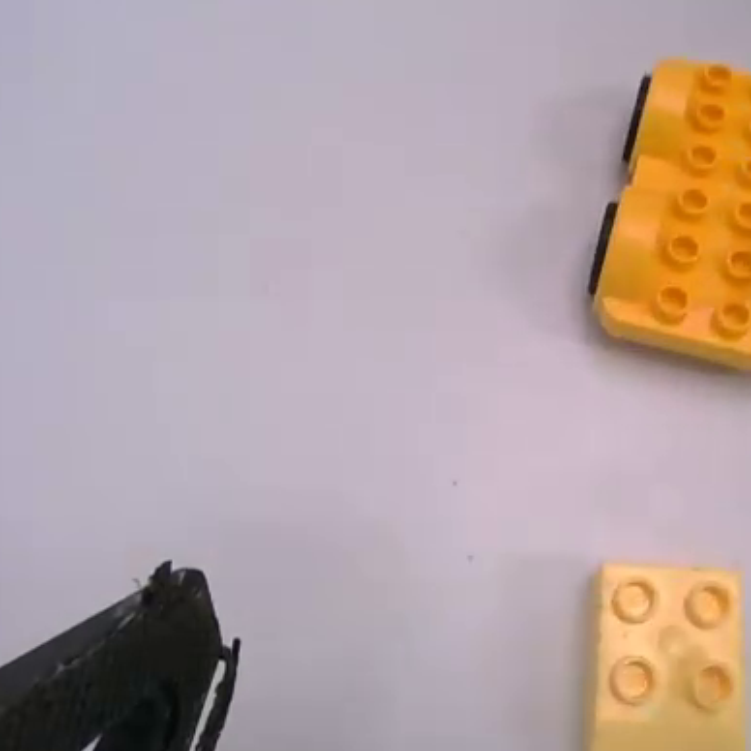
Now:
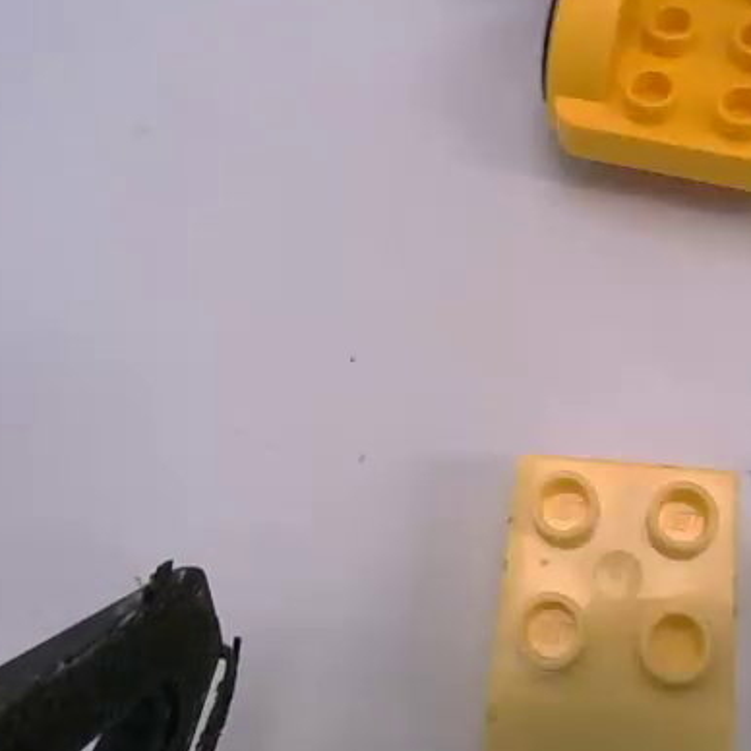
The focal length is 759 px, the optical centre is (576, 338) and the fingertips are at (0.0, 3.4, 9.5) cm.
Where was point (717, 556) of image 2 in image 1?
[733, 627]
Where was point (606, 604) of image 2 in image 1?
[668, 661]
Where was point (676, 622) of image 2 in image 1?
[712, 671]
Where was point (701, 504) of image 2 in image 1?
[719, 594]
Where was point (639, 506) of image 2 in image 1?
[681, 596]
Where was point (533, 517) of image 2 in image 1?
[614, 606]
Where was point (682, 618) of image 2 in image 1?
[716, 668]
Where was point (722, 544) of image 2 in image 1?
[735, 620]
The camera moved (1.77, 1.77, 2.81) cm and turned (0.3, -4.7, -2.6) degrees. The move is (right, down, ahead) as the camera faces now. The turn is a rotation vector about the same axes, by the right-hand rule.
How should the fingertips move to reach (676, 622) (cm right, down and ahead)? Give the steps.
In image 1: (712, 671)
Lens distortion: small
Without the rotation = (712, 671) rotated by (-0.3, 4.7, 2.6) degrees = (762, 689)
Parallax in x = 762 − 676 = 86 px
Pixels from centre = 762 − 576 = 186 px
Depth = (focal length × move right − pixels from centre × move ahead) ÷ parallax = (759 × 1.77 − 186 × 2.81) ÷ 86 = (1343.43 − 522.66) ÷ 86 = 820.77 ÷ 86 = 9.5 cm
Right of the camera = (x − centre x) × depth ÷ focal length = (676 − 576) × 9.5 ÷ 759 = 1.3 cm
Down from the camera = (y − centre y) × depth ÷ focal length = (622 − 338) × 9.5 ÷ 759 = 3.6 cm
From the fingertips = (right, down, depth) − fingertips = (1.3, 3.6, 9.5) − (0.0, 3.4, 9.5) = (1.3, 0.2, 0.0) cm
Would the fingertips close on that exact spot? yes
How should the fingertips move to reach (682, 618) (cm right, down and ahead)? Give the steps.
In image 1: (716, 668)
Lens distortion: small
Without the rotation = (716, 668) rotated by (-0.3, 4.7, 2.6) degrees = (766, 686)
Parallax in x = 766 − 682 = 84 px
Pixels from centre = 766 − 576 = 190 px
Depth = (focal length × move right − pixels from centre × move ahead) ÷ parallax = (759 × 1.77 − 190 × 2.81) ÷ 84 = (1343.43 − 533.9) ÷ 84 = 809.53 ÷ 84 = 9.6 cm
Right of the camera = (x − centre x) × depth ÷ focal length = (682 − 576) × 9.6 ÷ 759 = 1.3 cm
Down from the camera = (y − centre y) × depth ÷ focal length = (618 − 338) × 9.6 ÷ 759 = 3.5 cm
From the fingertips = (right, down, depth) − fingertips = (1.3, 3.5, 9.6) − (0.0, 3.4, 9.5) = (1.3, 0.1, 0.1) cm
Would the fingertips close on that exact spot? yes
